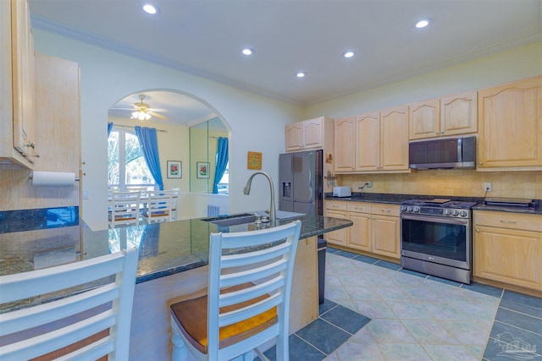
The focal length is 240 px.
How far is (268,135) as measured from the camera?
180 inches

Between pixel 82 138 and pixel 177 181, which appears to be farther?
pixel 177 181

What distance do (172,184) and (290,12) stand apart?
546 cm

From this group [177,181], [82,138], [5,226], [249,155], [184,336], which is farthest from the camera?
[177,181]

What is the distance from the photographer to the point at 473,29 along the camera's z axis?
2598mm

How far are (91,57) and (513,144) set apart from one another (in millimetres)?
4859

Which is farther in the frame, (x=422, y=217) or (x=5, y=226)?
(x=422, y=217)

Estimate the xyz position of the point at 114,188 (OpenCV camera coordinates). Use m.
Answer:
(-3.80, 0.21, 5.89)

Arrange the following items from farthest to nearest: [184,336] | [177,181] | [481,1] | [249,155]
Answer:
[177,181]
[249,155]
[481,1]
[184,336]

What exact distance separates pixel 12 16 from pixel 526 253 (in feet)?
13.8

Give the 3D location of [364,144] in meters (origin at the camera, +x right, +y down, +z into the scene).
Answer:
(1.54, -0.58, 3.98)

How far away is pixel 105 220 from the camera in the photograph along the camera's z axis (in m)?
2.86

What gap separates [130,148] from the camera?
6.23 m

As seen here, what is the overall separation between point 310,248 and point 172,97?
421 cm

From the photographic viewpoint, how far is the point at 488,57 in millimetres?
3084

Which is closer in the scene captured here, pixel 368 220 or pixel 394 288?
pixel 394 288

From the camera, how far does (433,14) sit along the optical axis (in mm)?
2369

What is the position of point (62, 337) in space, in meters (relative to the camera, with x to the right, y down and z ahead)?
(-0.49, 0.37, 0.57)

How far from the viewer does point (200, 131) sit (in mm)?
6711

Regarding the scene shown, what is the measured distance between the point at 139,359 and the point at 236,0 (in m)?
2.72

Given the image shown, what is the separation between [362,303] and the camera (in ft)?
7.79

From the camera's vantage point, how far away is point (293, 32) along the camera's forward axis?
8.77ft

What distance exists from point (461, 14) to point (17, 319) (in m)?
3.57
